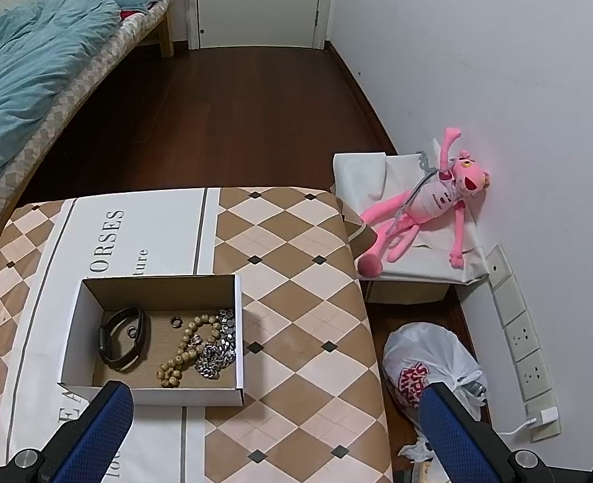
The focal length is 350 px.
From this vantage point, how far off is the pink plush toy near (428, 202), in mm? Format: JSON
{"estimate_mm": 804}
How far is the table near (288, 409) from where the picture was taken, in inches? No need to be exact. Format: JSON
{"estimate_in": 13}
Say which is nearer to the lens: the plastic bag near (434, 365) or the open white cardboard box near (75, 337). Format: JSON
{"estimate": "open white cardboard box"}
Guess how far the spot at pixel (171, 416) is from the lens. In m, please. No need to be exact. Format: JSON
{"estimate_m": 0.30}
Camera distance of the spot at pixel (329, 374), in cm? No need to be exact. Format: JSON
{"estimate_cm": 35}
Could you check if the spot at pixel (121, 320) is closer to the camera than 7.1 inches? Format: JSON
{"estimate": false}
